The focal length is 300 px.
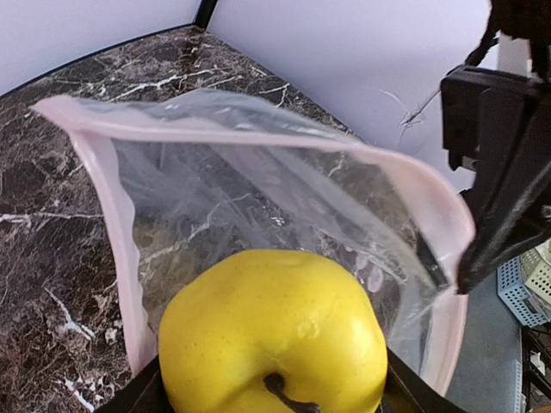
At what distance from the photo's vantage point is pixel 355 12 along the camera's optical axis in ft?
1.77

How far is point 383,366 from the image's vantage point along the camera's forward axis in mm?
73

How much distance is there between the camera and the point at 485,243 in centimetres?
7.3

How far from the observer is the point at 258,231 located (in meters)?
0.38

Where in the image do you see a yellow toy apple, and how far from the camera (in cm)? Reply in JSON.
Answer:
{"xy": [275, 327], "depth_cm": 6.9}

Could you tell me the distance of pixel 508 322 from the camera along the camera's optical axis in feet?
1.82

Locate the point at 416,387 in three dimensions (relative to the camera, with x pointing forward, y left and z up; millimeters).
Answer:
(66, -42, -52)

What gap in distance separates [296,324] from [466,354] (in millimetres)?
570

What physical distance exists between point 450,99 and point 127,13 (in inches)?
24.04

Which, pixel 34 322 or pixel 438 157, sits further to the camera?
pixel 438 157

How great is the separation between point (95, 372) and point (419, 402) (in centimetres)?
26.8

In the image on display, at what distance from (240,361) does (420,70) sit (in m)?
0.69

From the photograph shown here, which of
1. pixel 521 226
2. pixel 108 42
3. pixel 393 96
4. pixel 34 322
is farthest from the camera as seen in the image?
pixel 393 96

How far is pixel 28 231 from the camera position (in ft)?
0.80

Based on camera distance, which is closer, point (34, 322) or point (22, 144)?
point (34, 322)

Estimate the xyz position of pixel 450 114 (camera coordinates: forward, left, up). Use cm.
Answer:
(12.2, -9.1, 4.6)

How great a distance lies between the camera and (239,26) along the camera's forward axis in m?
0.68

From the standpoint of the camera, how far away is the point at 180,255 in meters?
0.32
